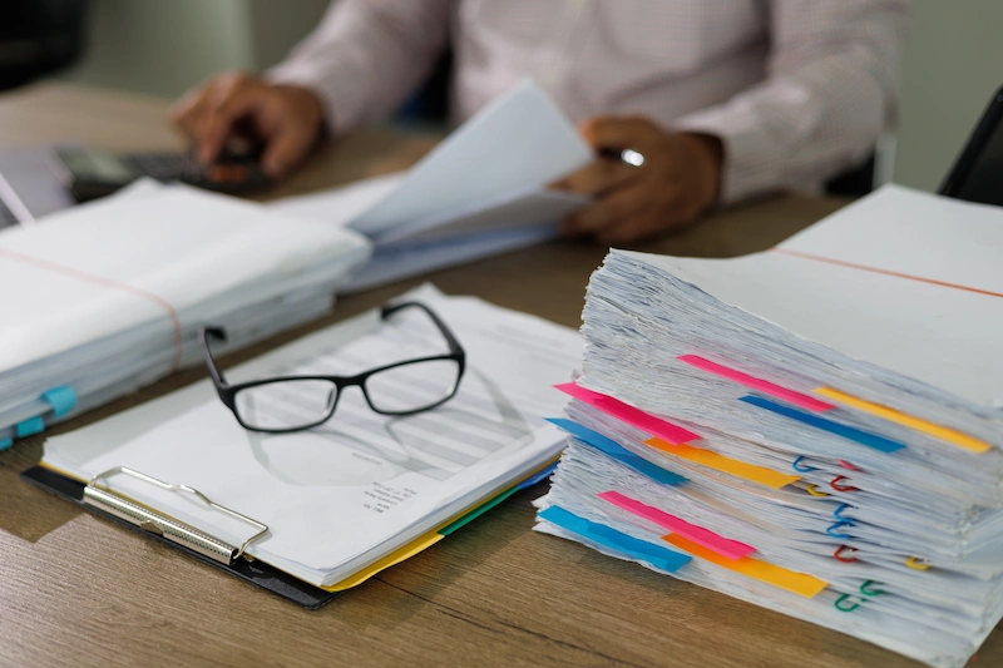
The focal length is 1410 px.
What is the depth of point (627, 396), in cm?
73.2
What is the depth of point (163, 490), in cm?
79.5
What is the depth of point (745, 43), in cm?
158.7
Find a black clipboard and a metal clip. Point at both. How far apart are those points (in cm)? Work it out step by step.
Black clipboard: pixel (235, 569), depth ≈ 75.1 cm
Metal clip: pixel (166, 521), depth ≈ 77.3 cm
Offset across the image ≈ 4.7 cm
Depth offset = 77.3 − 75.1 = 2.2 cm
Straight-line distance = √(offset across the image² + depth offset²) = √(4.7² + 2.2²) = 5.2 cm
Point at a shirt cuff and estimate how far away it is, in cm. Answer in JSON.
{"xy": [739, 153], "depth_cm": 131.0}
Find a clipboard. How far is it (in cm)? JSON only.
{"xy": [228, 552], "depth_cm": 74.8}
